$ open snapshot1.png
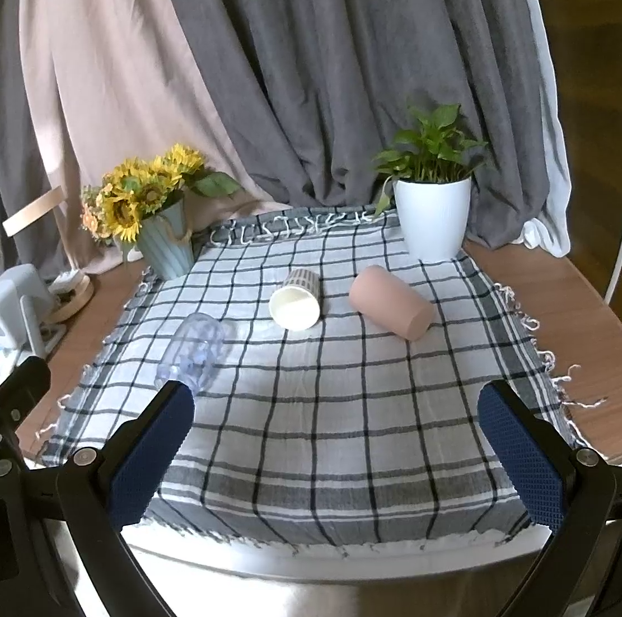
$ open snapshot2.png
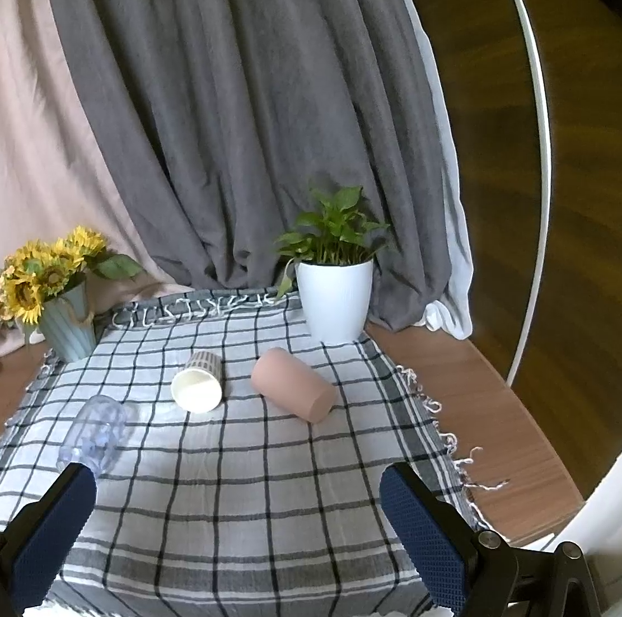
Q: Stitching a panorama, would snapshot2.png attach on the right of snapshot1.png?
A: yes
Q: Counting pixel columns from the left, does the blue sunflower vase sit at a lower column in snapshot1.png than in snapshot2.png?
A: no
